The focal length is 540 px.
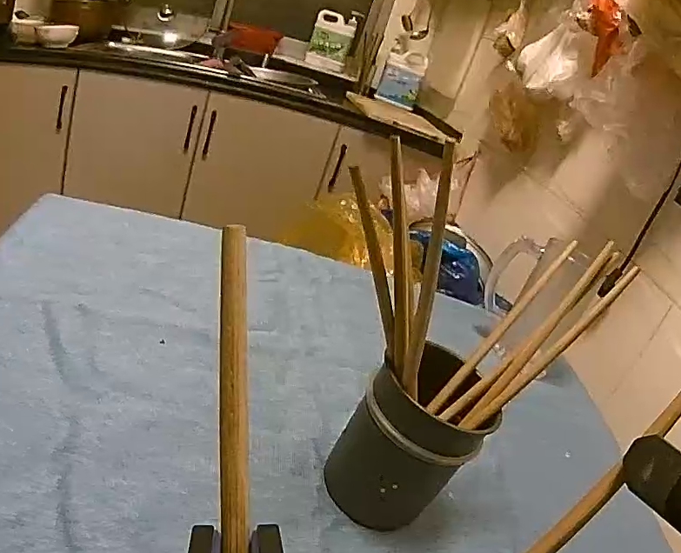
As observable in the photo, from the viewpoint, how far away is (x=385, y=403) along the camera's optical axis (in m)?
0.295

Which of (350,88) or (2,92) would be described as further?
(350,88)

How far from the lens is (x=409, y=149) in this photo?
151.6 centimetres

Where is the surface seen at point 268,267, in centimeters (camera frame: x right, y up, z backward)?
(-7.8, 1.0, -58.2)

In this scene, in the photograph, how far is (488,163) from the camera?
4.397 ft

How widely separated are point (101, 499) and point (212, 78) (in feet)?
4.308

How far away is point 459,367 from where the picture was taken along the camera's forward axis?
343mm

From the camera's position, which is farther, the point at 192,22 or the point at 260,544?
the point at 192,22

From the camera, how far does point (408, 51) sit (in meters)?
1.818

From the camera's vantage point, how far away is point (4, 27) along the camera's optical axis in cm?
126.1

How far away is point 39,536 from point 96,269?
0.286m

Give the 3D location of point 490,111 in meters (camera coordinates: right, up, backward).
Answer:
(0.413, 0.458, -1.375)

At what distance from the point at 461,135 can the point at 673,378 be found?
3.434 ft

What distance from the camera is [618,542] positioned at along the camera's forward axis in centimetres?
40.4

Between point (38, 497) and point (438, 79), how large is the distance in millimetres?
1752

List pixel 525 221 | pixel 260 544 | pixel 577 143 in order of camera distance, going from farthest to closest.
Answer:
pixel 525 221 > pixel 577 143 > pixel 260 544

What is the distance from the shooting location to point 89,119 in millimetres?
1347

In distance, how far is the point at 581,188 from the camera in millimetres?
960

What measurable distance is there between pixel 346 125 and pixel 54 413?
51.45 inches

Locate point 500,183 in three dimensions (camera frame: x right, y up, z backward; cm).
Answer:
(39.2, 23.9, -126.2)

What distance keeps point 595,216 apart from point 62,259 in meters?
0.860

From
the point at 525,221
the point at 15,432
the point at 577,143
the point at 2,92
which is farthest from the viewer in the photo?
the point at 2,92
